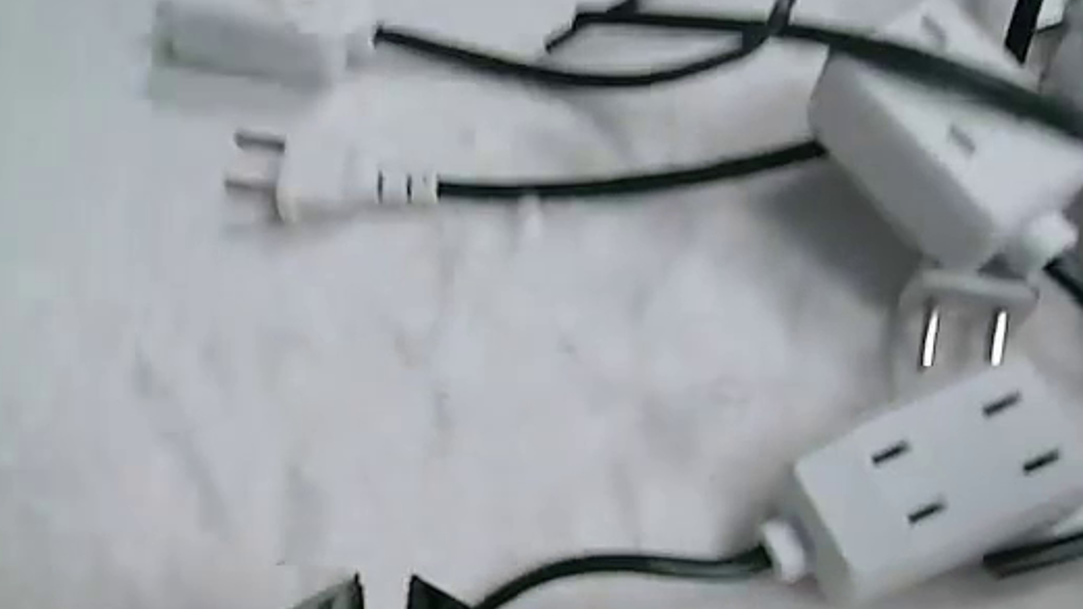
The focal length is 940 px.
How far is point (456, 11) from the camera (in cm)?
25.2
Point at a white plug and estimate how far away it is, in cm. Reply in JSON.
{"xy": [965, 468], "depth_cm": 17.0}
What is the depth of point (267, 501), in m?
0.209
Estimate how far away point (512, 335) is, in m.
0.214
